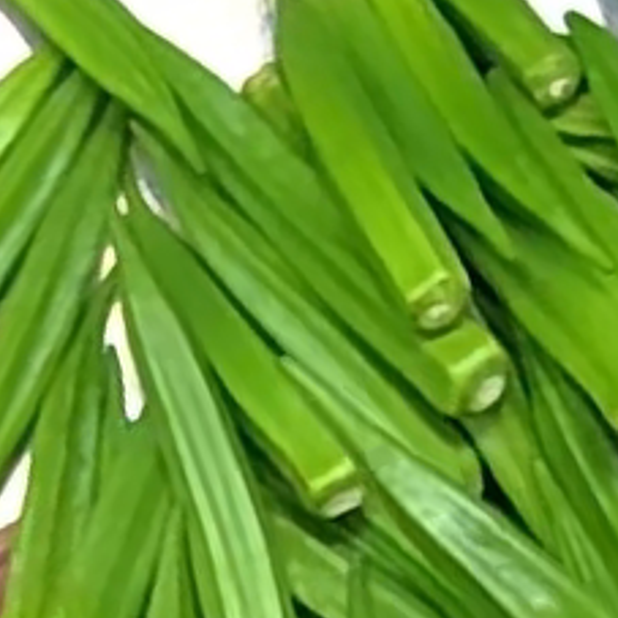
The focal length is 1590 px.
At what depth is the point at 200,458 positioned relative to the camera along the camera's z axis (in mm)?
435

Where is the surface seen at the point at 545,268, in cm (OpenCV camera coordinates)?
(6.5, -1.1, 44.1)

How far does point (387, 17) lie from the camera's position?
1.628 feet

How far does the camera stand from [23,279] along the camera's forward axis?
1.558 feet

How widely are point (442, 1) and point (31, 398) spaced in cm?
18.0

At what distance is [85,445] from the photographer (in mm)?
461

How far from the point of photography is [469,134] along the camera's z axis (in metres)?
0.462

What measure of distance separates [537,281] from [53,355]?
0.143 metres

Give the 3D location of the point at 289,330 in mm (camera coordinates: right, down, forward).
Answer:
(-6, 6, 457)

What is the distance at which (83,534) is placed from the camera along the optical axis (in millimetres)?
437

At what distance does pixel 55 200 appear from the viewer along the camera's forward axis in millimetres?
485

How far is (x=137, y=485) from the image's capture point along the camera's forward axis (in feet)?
1.450

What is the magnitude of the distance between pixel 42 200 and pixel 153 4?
8.7 cm

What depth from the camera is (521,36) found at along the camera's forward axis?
0.487 meters

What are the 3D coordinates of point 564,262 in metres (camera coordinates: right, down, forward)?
(0.070, -0.013, 0.440)

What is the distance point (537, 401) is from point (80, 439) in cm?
13.1
